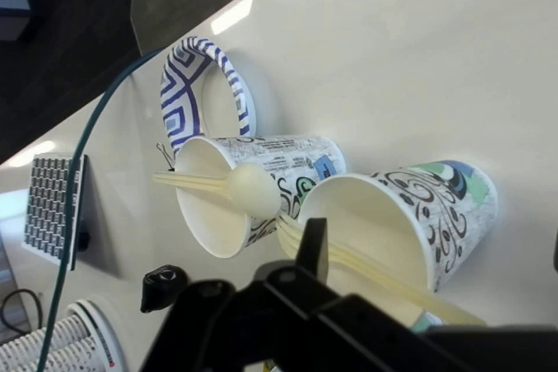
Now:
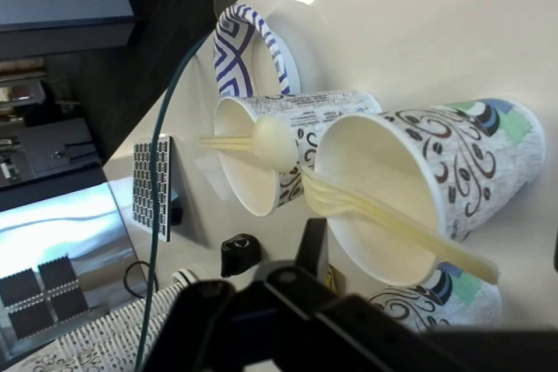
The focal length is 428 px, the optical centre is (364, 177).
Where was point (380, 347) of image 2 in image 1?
on the gripper
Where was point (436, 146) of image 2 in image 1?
[425, 210]
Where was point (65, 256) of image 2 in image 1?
out of view
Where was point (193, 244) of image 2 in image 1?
[100, 273]
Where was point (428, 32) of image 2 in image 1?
[396, 94]
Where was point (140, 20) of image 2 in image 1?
[38, 15]
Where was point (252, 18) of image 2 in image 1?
[214, 54]
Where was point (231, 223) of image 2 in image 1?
[152, 253]
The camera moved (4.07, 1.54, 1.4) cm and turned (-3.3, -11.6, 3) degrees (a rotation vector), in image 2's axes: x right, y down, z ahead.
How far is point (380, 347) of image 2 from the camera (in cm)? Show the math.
In image 1: it moves with the camera, so can't triangulate
Depth ≈ 8.2 cm
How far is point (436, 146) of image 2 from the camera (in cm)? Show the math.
In image 1: (425, 210)
Lens distortion: small
Without the rotation = (425, 210) rotated by (3.3, 11.6, -3) degrees = (518, 181)
Disparity in x = 518 - 436 = 82 px
Pixels from centre = 518 - 364 = 154 px
Depth = (focal length * move right - pixels from centre * move ahead) / disparity = (428 * 4.07 - 154 * 1.4) / 82 = (1741.96 - 215.6) / 82 = 1526.36 / 82 = 18.6 cm
